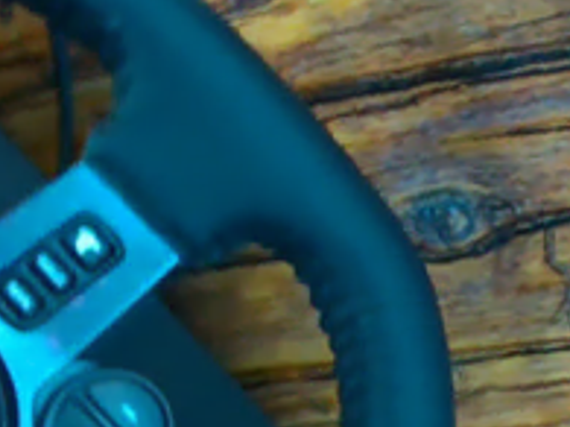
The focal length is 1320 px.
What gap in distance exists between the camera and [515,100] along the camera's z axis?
417 mm

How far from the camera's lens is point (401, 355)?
0.34m

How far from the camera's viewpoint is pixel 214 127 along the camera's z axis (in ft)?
1.13

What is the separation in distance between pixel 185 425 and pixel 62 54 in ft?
0.44

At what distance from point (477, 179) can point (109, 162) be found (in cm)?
13.4

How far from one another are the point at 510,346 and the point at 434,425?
113mm

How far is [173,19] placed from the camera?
34.6cm

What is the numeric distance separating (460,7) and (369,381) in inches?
5.38

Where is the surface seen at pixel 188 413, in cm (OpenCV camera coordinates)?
(-2.9, 6.2, 42.1)

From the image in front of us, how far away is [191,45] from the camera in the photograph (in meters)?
0.35

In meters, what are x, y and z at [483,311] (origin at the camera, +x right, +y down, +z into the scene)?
(0.066, 0.033, 0.441)

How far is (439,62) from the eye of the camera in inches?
16.64

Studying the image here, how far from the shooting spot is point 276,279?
1.519 feet

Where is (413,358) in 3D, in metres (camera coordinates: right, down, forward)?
(0.032, 0.037, 0.338)

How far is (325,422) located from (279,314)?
0.04 metres

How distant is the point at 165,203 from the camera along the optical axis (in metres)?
0.34

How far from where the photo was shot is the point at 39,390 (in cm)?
33.6

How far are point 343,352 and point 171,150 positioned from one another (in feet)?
0.22
